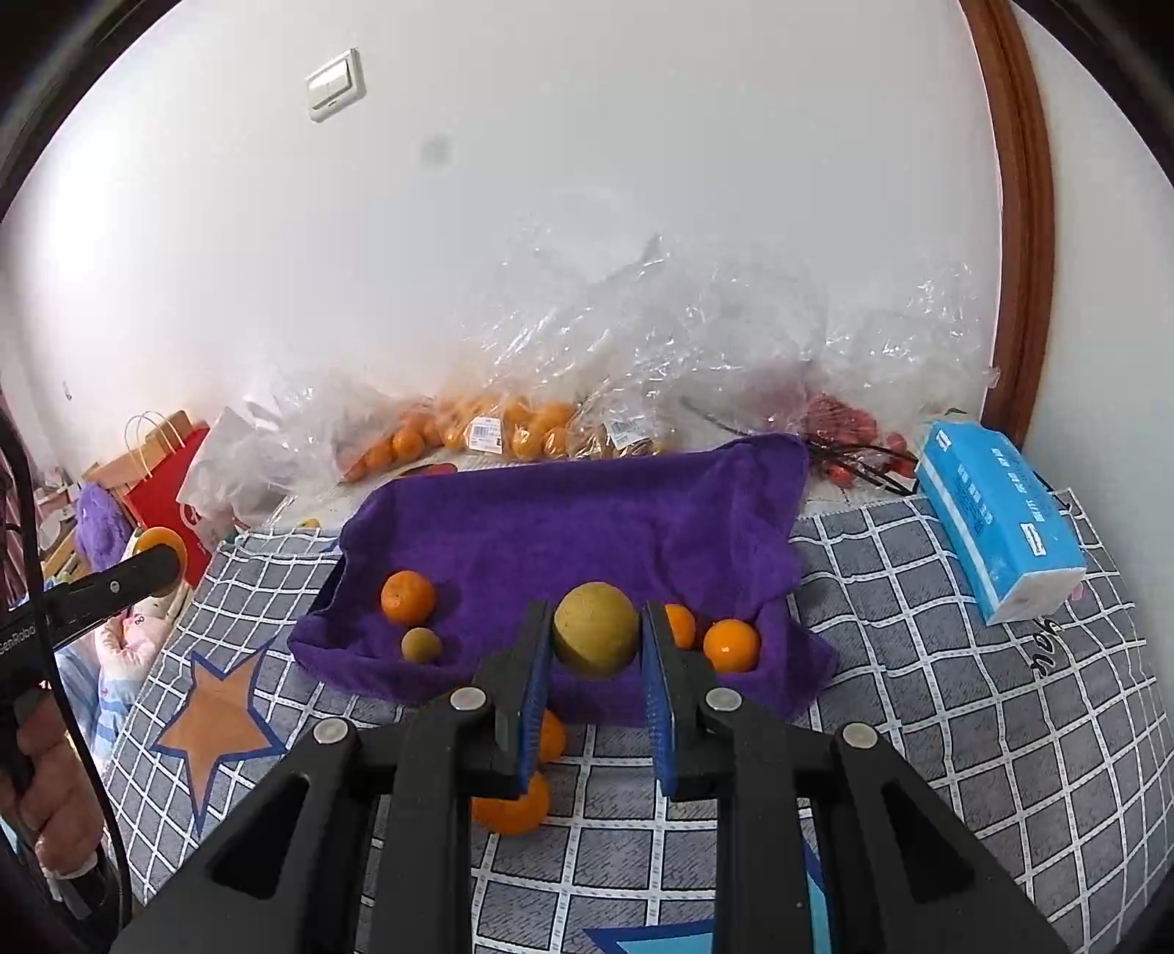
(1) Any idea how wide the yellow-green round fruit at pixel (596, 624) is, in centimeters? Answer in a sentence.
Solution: A grasp on the yellow-green round fruit at pixel (596, 624) requires a jaw opening of about 2.1 centimeters.
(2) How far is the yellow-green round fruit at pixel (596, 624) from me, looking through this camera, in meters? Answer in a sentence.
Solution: The yellow-green round fruit at pixel (596, 624) sits 0.105 meters from the camera.
